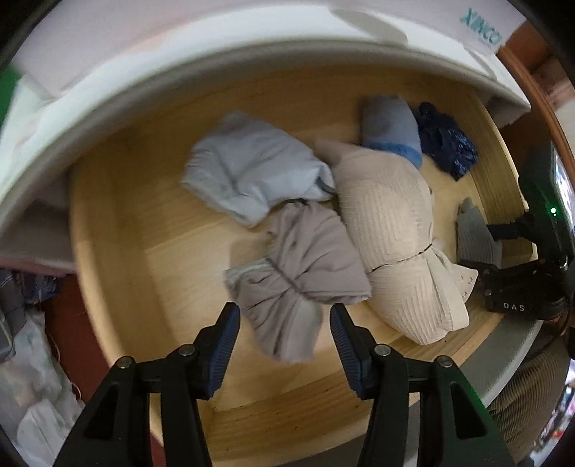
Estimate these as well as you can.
delta depth the spot at (440, 165) vs the spot at (258, 174)? Give it in cm. -> approximately 4.9 cm
Give me the depth of the spot at (243, 171). Give it in cm. -> approximately 13.5 cm
Distance of the spot at (213, 194) from the lens? Give it in cm. -> approximately 13.5 cm
I need the actual distance from the spot at (258, 174) to the spot at (327, 432), not the on-screen one. Give it in cm. -> approximately 17.0 cm
Is the spot at (293, 165) more than 9 cm from where the picture was taken? Reply YES or NO. -> YES
Checking: how far is the spot at (376, 258) from my camera right now? Give it in cm. -> approximately 12.5 cm
Looking at this photo, what's the depth of the spot at (327, 432)? Give it in cm. -> approximately 9.8 cm
Determine the distance from the spot at (440, 165) to the spot at (376, 258). Give it in cm. -> approximately 15.9 cm
